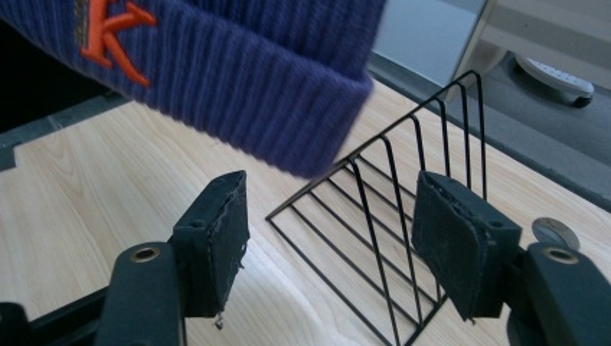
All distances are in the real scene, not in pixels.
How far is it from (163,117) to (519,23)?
1269 millimetres

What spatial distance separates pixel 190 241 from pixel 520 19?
1.433 meters

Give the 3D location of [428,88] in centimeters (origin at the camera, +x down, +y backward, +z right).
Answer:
(-39.7, -147.7, 58.5)

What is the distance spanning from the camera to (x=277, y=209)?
0.368 metres

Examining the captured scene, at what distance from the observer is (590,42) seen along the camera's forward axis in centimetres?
101.0

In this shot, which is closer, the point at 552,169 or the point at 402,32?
the point at 552,169

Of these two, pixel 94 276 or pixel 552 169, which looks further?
pixel 552 169

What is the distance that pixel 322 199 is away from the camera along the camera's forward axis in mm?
383

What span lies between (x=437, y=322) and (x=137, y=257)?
307 mm

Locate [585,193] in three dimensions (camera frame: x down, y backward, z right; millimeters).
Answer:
(78, -1136, 1026)

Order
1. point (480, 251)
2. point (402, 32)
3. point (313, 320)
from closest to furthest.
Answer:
point (480, 251) < point (313, 320) < point (402, 32)

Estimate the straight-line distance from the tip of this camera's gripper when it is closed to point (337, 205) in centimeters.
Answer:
27.0

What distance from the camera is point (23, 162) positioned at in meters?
0.412

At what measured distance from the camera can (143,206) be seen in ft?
1.214

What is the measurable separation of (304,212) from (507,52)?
1.953 m

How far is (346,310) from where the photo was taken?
0.300 meters

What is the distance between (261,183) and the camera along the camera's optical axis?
397 mm

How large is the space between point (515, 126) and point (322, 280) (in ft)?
4.690

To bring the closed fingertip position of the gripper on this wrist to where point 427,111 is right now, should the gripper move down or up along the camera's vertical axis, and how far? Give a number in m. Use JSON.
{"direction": "up", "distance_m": 0.104}

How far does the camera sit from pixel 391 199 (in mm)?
384

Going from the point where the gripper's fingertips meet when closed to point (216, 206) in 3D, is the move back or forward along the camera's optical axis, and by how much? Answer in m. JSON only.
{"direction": "back", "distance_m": 0.035}

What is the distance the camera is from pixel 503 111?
56.54 inches

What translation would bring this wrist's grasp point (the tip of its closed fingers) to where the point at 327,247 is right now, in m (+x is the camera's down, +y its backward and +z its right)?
(0.075, -0.230, 0.016)

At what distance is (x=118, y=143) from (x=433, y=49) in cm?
135.7

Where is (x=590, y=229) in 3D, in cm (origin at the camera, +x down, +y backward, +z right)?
(6.7, -36.5, 33.5)

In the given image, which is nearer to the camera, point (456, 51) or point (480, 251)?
point (480, 251)

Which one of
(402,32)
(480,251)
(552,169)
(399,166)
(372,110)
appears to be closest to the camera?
(480,251)
